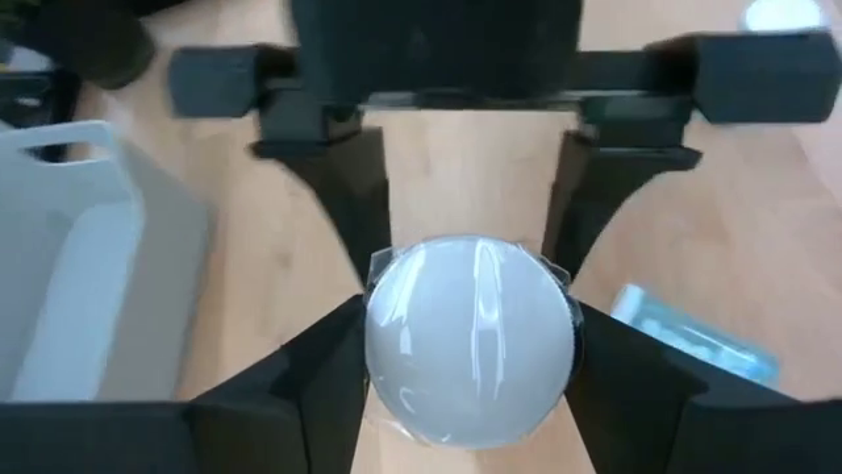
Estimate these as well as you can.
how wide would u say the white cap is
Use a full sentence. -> The real-world width of the white cap is close to 1.8 inches.
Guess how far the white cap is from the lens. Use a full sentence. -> The photo places the white cap at a depth of 3.4 inches.
